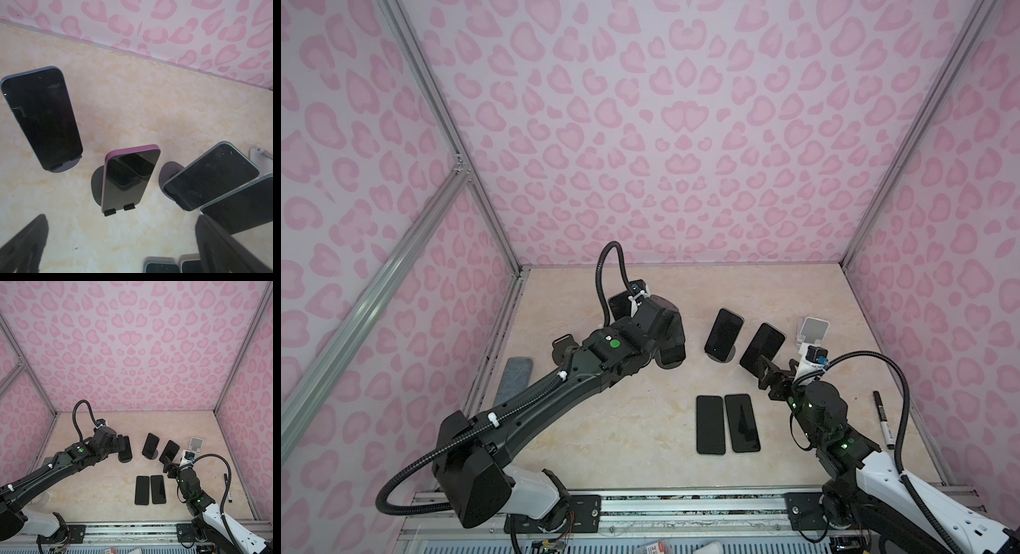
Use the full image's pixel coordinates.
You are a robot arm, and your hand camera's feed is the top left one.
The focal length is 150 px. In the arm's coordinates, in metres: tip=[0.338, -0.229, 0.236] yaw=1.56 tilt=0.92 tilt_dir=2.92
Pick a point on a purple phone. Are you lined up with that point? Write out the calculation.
Purple phone: pixel (130, 177)
Spot straight below the gripper: (88, 214)
Error right in the picture ~ 0.043 m
Error up in the picture ~ 0.045 m
Picture right, in the arm's axes = (cos(yaw), sin(yaw)) = (cos(1.56), sin(1.56)) = (0.011, 1.000)
Picture up, in the arm's axes = (-sin(yaw), cos(yaw)) = (-1.000, 0.011)
Move = error right * picture right + error up * picture up = 0.043 * (0.011, 1.000) + 0.045 * (-1.000, 0.011) = (-0.045, 0.043) m
Goal = tip + move = (0.338, -0.229) + (-0.045, 0.043) = (0.293, -0.186) m
Distance to move = sqrt((-0.045)**2 + 0.043**2) = 0.062 m
Lined up (within 0.02 m)? 0.062 >= 0.02, so no
